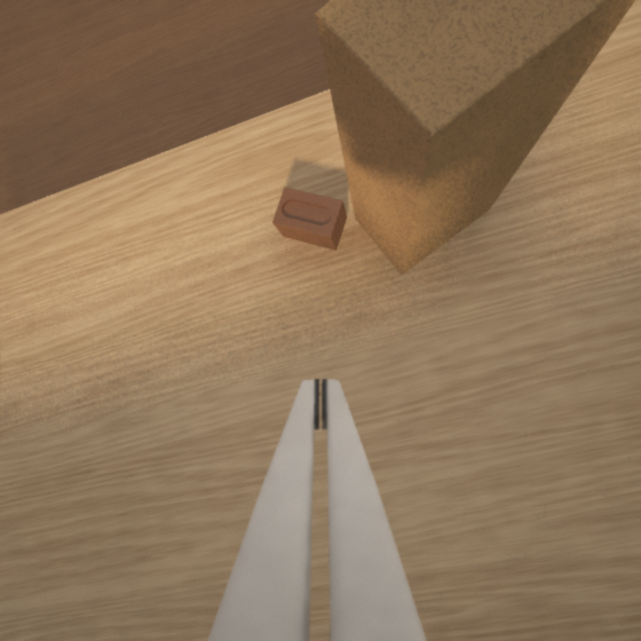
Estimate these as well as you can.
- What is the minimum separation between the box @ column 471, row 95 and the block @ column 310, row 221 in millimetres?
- 9 mm
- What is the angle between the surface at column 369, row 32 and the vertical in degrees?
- 90°
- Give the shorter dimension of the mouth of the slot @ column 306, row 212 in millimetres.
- 20 mm
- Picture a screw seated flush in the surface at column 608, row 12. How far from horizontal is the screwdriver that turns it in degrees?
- 0°
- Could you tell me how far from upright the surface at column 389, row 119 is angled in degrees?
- 0°
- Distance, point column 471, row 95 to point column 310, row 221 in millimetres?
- 224 mm
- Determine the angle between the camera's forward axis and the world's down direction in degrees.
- 12°
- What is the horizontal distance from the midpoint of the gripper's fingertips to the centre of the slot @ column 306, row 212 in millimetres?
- 168 mm
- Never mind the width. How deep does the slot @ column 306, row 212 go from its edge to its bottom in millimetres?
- 4 mm
